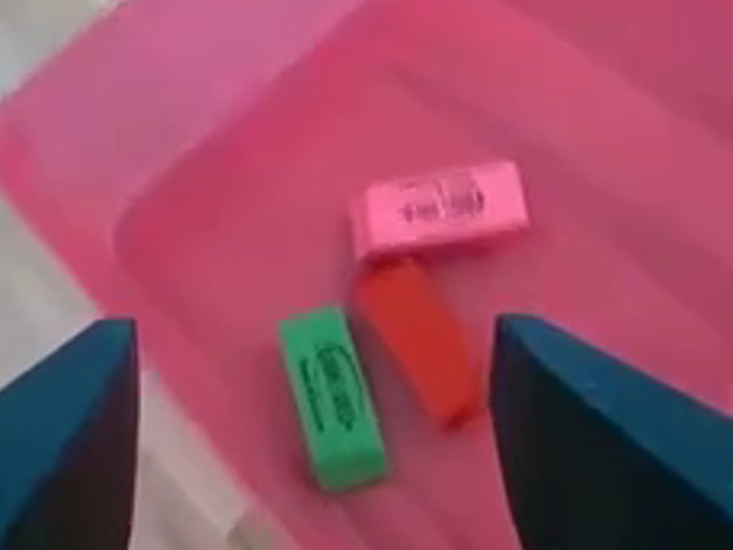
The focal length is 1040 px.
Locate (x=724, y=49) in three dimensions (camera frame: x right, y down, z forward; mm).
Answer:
(107, -68, 323)

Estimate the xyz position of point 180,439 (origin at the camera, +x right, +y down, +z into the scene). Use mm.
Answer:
(-55, 48, 306)

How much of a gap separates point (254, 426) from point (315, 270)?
0.051 m

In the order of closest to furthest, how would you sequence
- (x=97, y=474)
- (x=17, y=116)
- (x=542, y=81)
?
(x=97, y=474), (x=17, y=116), (x=542, y=81)

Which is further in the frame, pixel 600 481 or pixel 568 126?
pixel 568 126

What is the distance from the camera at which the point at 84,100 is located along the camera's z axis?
295 mm

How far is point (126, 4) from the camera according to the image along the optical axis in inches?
11.12

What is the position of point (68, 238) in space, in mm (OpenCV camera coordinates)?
(-95, -12, 323)

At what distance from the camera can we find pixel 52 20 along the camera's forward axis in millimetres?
371

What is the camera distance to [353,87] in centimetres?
34.0

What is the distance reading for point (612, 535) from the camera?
86 mm

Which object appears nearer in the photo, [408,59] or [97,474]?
[97,474]

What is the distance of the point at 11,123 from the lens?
27.7 centimetres

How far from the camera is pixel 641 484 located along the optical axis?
8.1cm

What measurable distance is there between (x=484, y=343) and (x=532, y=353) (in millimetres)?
204

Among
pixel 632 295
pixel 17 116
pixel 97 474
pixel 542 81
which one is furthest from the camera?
pixel 542 81

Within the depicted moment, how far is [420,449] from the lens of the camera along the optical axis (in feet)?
0.967

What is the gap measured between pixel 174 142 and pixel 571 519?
0.262m

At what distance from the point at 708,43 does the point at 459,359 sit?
0.126 m

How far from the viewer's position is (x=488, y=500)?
0.287 m

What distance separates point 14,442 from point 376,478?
225 millimetres

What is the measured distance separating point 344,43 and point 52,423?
284 millimetres
